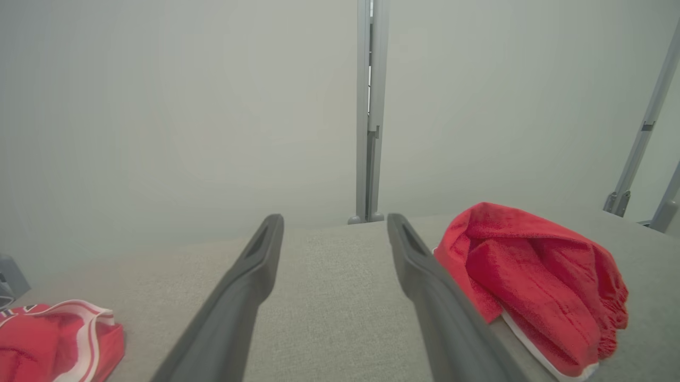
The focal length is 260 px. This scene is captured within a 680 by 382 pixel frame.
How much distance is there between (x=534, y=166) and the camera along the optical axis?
32.63 inches

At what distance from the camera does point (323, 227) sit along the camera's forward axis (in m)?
0.757

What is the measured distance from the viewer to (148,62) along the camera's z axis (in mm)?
537

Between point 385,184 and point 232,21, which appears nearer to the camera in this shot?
point 232,21

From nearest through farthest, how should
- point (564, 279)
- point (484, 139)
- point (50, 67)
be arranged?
point (564, 279) → point (50, 67) → point (484, 139)

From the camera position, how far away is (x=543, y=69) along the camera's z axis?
2.376 feet

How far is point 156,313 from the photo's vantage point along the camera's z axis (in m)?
0.276

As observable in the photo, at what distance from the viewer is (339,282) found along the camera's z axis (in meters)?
0.315

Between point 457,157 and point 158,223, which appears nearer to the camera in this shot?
point 158,223

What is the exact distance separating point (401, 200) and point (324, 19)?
0.518 metres

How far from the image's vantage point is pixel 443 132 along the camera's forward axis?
29.19 inches

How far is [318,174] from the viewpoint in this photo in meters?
0.704

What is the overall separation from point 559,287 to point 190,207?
2.344ft

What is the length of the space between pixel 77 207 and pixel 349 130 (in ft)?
2.233

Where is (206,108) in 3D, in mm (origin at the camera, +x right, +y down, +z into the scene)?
(-302, -176, 593)

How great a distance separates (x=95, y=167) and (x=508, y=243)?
0.797 metres

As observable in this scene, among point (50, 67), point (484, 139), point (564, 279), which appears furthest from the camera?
point (484, 139)

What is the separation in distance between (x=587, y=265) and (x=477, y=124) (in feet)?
2.051

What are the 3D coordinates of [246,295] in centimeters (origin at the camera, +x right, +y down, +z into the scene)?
(-2.5, 2.9, 7.0)

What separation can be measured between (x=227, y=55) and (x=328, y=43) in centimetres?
22.5

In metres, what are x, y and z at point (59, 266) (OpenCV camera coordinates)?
(-0.712, 0.204, 0.630)

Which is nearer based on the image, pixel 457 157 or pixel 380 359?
pixel 380 359

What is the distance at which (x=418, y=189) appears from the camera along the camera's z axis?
791 millimetres
